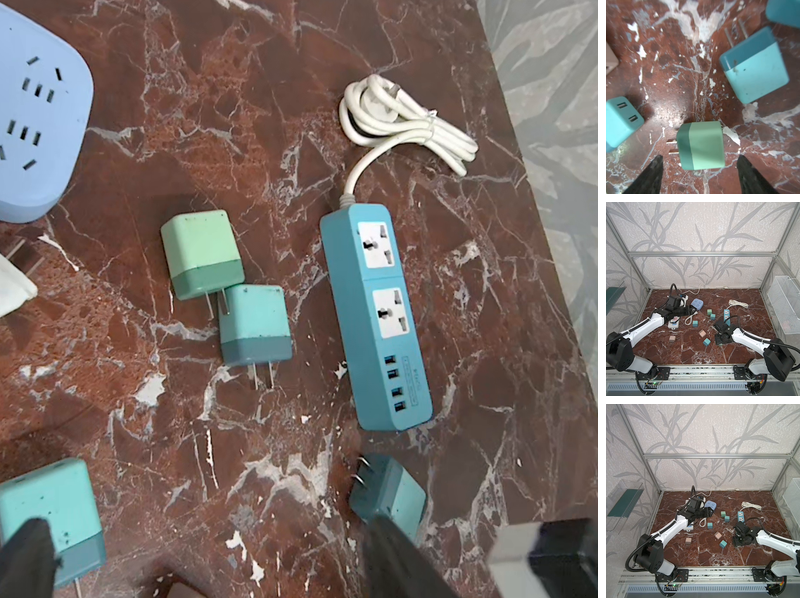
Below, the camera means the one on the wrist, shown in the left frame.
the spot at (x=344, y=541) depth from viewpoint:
13.7 in
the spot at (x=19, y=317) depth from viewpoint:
8.9 in
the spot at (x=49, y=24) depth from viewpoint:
10.3 in
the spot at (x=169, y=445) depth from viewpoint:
10.7 in
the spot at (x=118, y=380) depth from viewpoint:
10.1 in
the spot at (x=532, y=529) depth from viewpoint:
10.2 in
